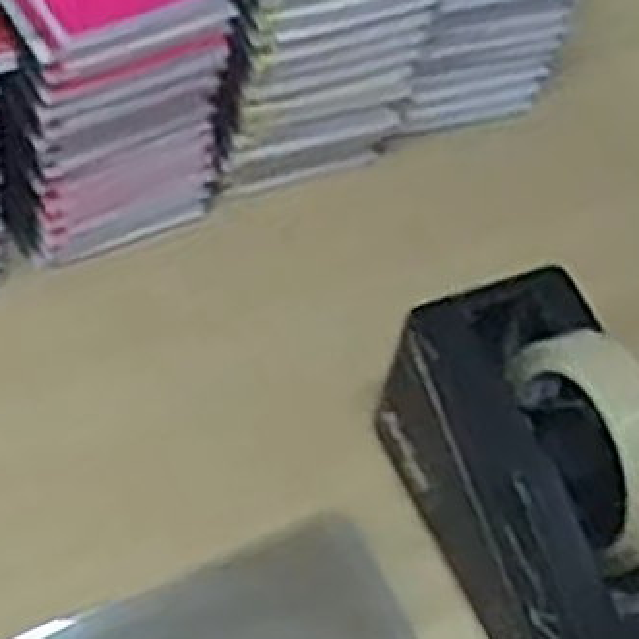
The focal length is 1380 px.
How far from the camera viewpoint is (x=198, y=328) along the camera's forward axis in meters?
0.682

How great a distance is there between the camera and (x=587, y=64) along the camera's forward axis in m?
0.791

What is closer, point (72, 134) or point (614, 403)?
point (614, 403)

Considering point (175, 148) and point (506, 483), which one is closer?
point (506, 483)

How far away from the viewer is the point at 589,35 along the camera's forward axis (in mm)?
791

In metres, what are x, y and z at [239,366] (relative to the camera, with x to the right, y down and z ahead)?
(-0.040, 0.024, 0.684)

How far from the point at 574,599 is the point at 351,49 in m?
0.279

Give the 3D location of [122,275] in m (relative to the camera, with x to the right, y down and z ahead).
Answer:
(-0.098, -0.022, 0.685)

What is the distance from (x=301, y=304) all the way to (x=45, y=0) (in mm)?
204

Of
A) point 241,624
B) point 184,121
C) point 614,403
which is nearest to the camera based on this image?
point 614,403

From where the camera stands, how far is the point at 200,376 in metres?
0.680

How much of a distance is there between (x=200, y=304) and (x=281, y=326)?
42 mm

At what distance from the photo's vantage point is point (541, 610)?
0.545 metres

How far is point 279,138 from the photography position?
2.298ft

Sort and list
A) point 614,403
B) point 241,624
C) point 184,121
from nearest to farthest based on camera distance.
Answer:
point 614,403, point 241,624, point 184,121

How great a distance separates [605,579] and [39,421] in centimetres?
28.3

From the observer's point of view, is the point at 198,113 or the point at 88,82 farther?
the point at 198,113

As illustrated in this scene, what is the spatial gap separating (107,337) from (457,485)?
19.8cm

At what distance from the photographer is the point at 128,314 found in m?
0.680

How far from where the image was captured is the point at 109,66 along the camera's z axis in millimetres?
584

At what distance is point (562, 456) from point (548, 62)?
29.6 centimetres

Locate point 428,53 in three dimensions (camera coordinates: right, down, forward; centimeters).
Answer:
(5.3, -13.0, 69.7)

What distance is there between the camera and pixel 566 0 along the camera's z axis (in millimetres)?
720
